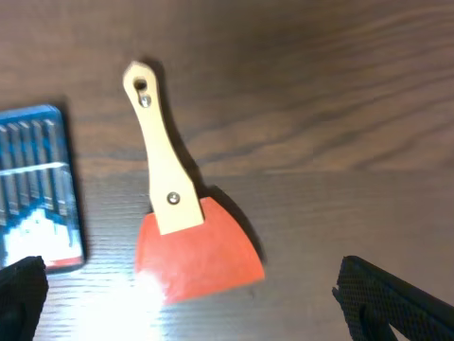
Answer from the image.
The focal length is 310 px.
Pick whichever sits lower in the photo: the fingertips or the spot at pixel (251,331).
The spot at pixel (251,331).
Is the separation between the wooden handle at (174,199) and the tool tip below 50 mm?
No.
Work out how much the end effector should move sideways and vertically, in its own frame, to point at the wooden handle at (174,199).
12 mm to the left and 44 mm down.
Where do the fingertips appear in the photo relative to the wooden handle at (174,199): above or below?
Below.
